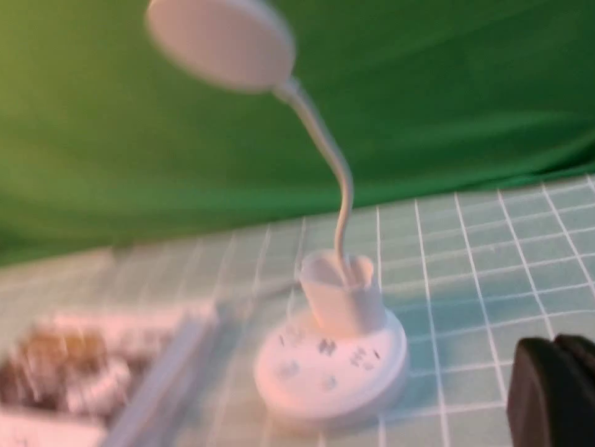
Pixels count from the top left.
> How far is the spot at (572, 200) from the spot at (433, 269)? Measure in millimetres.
171mm.
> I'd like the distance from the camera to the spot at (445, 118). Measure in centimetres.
64.6cm.
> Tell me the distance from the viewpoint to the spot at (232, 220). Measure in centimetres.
76.8cm.
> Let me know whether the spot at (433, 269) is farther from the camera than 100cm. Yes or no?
No.
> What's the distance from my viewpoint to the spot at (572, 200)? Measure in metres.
0.588m.
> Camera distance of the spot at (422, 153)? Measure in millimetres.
671mm.
